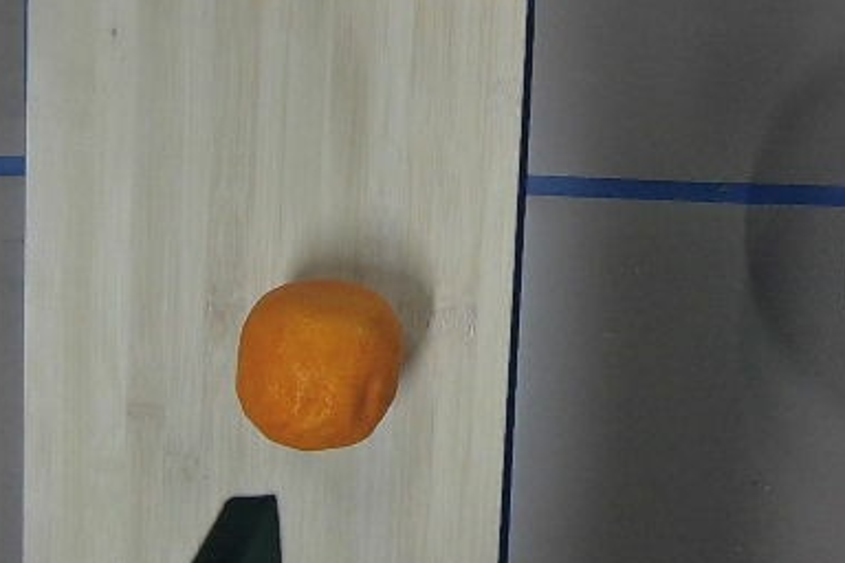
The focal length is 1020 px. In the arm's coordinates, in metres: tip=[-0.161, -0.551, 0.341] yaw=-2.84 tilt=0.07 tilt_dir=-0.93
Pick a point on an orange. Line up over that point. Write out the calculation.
Orange: pixel (322, 363)
Where the gripper would land: (551, 239)
Error right in the image: about -0.098 m
Error up in the image: about -0.041 m
Image right, in the arm's axes = (cos(yaw), sin(yaw)) = (cos(-2.84), sin(-2.84)) = (-0.955, -0.297)
Image up, in the arm's axes = (-sin(yaw), cos(yaw)) = (0.297, -0.955)
Move = error right * image right + error up * image up = -0.098 * (-0.955, -0.297) + (-0.041) * (0.297, -0.955) = (0.081, 0.068) m
Target = tip + move = (-0.161, -0.551) + (0.081, 0.068) = (-0.080, -0.483) m
Length of the move = sqrt(0.081^2 + 0.068^2) = 0.106 m
Lined up to begin with (within 0.02 m)? 0.106 >= 0.02, so no
